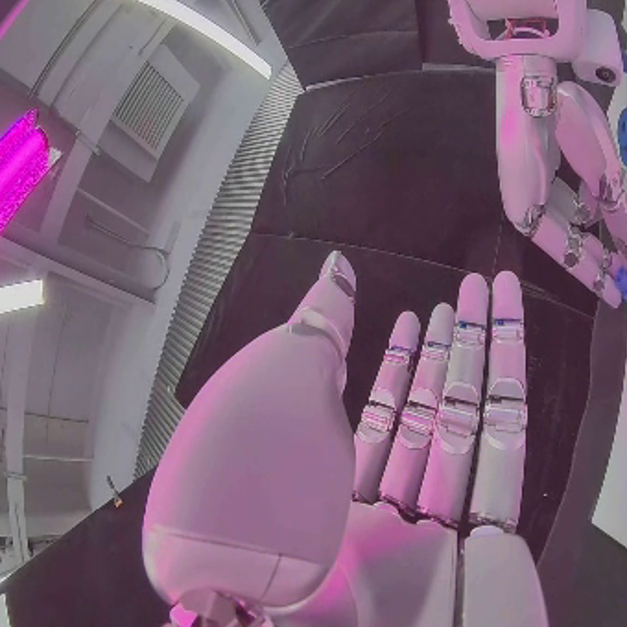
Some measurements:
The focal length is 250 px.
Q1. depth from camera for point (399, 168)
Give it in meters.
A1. 0.841 m

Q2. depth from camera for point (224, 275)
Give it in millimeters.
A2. 1189 mm

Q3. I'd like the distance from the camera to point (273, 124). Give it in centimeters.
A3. 135.2 cm

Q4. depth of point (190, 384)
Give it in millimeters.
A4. 1035 mm

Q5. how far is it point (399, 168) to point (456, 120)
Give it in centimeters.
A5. 30.2 cm

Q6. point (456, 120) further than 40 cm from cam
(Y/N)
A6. Y

